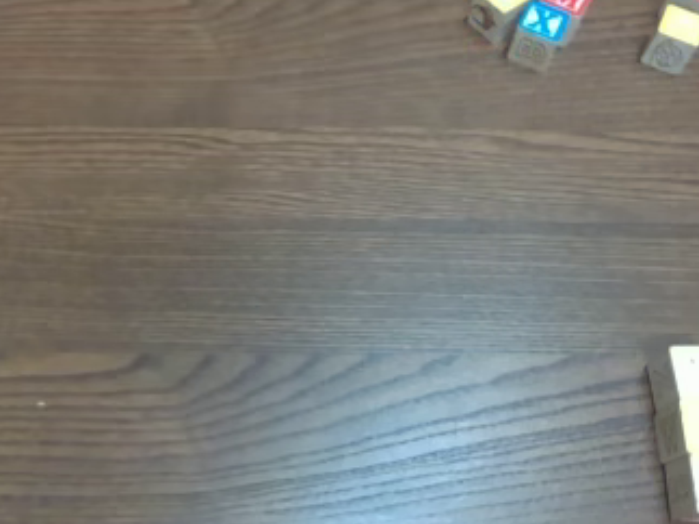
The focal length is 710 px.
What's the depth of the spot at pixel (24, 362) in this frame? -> 15.2 inches
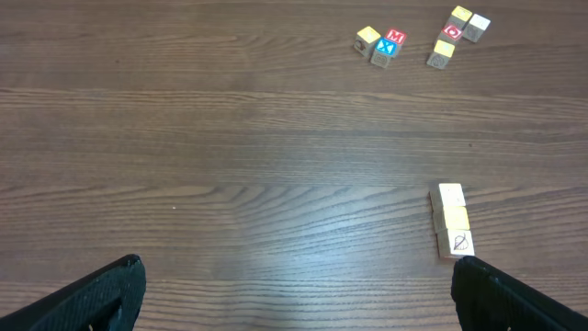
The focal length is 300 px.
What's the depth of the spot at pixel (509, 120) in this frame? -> 18.6 inches
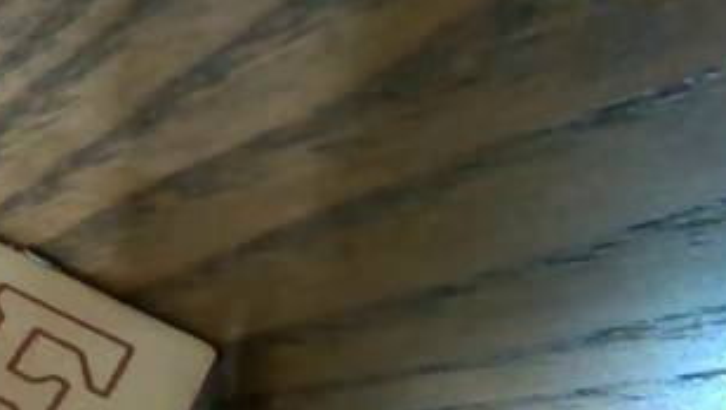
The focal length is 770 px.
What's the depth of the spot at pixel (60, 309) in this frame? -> 2.9 inches
